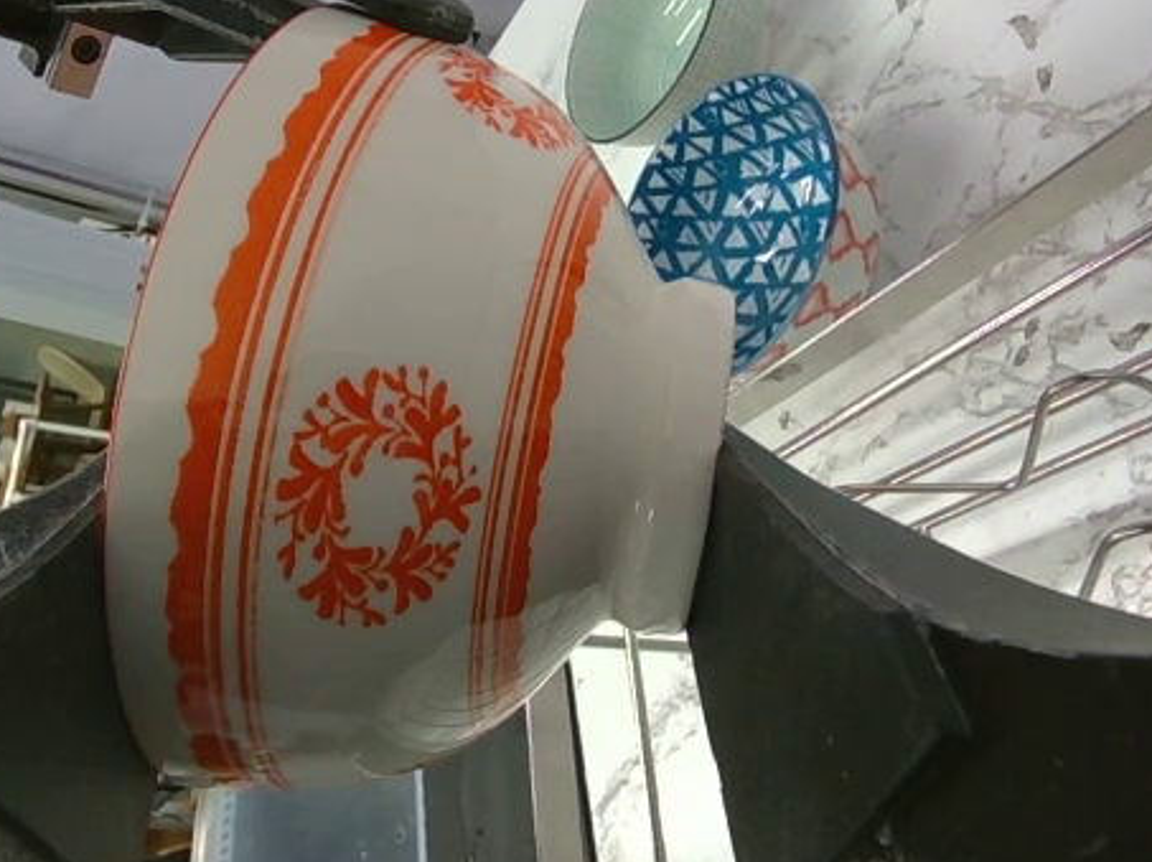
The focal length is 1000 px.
| grip width for the red flower-patterned bowl @ [420, 420] | 6.5cm |
| range to the red flower-patterned bowl @ [420, 420] | 9.7cm |
